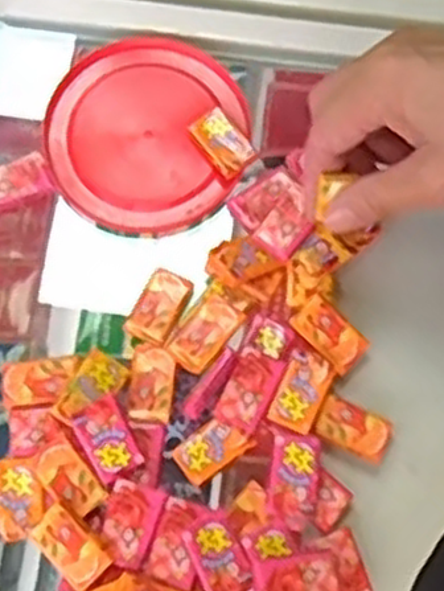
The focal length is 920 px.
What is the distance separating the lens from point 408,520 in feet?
1.37

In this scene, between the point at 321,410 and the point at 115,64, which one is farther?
the point at 115,64

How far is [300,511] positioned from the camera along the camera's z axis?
1.332 ft

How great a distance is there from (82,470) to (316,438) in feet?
0.34

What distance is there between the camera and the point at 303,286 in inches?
17.21

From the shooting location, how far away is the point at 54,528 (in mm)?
398

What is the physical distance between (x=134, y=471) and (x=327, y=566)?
9.3 centimetres

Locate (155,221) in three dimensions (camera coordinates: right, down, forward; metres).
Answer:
(-0.033, -0.037, 0.455)

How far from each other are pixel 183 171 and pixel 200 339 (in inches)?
3.52

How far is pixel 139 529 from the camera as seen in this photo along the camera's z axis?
1.319ft

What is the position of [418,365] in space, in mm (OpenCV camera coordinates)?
(94, 33, 439)

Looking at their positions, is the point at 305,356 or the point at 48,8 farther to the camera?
the point at 48,8

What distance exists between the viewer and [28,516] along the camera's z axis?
0.41m

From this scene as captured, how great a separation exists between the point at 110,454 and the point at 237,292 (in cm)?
9.3

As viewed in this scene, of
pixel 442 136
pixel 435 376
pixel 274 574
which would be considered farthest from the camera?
pixel 435 376

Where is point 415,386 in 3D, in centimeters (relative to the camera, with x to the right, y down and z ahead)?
(9.2, 4.3, 43.7)

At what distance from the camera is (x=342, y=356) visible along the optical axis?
0.43 m

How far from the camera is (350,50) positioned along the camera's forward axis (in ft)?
1.56

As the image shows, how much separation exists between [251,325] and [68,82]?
6.23 inches

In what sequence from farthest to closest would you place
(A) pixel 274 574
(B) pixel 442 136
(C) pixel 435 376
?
(C) pixel 435 376
(A) pixel 274 574
(B) pixel 442 136

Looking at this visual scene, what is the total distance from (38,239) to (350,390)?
289 millimetres

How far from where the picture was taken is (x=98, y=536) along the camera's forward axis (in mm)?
400
